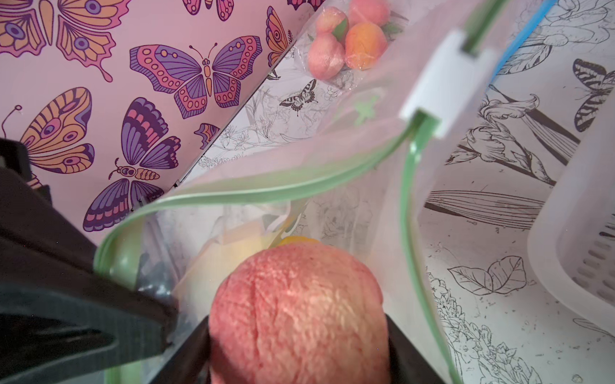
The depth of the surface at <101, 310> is 2.6 inches.
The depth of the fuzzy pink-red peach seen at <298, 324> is 2.8 inches.
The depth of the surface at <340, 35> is 17.0 inches.
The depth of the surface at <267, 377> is 2.6 inches.
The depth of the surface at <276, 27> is 24.6 inches.
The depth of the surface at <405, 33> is 17.3 inches.
